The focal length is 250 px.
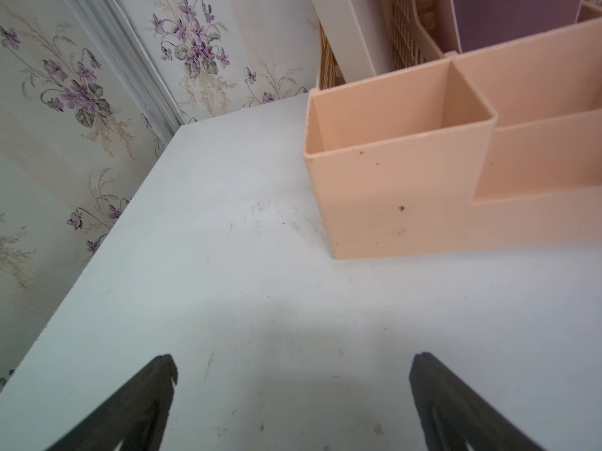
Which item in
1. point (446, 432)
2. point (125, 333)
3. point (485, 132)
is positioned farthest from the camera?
point (125, 333)

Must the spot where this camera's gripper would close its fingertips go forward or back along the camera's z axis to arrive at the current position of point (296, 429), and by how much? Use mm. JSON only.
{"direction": "forward", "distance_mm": 41}

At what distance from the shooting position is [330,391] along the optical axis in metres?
0.143

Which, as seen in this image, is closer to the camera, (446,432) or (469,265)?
(446,432)

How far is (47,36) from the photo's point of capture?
0.319 m

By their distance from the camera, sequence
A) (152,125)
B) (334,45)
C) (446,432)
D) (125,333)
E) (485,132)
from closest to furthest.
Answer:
1. (446,432)
2. (485,132)
3. (334,45)
4. (125,333)
5. (152,125)

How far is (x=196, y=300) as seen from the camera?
0.209m

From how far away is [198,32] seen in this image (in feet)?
1.303

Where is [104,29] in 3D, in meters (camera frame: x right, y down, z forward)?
(-0.298, -0.279, 0.370)

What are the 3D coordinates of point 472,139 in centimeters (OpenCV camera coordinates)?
(7.5, -3.6, 11.3)

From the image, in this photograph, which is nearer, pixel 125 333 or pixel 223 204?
pixel 125 333

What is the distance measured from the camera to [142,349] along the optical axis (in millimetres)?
193

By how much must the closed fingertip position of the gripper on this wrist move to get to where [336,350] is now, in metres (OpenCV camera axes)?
(0.024, 0.022, 0.060)

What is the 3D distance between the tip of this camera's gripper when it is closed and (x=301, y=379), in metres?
0.066

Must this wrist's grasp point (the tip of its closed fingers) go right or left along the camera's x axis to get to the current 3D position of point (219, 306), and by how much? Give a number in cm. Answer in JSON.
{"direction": "left", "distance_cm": 6.2}

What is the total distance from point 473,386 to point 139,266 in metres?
0.285

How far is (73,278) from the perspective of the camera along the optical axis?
31.7cm

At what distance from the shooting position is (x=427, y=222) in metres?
0.151

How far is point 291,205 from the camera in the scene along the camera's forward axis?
0.816 ft

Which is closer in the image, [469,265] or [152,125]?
[469,265]

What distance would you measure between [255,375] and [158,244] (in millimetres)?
180

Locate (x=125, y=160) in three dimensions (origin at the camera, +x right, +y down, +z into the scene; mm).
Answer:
(-295, -102, 413)

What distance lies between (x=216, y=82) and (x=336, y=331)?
44.9 cm

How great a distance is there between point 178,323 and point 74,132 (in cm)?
32.2

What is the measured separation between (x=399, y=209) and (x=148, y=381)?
5.37 inches

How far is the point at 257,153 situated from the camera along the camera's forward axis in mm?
334

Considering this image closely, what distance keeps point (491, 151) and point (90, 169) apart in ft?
1.514
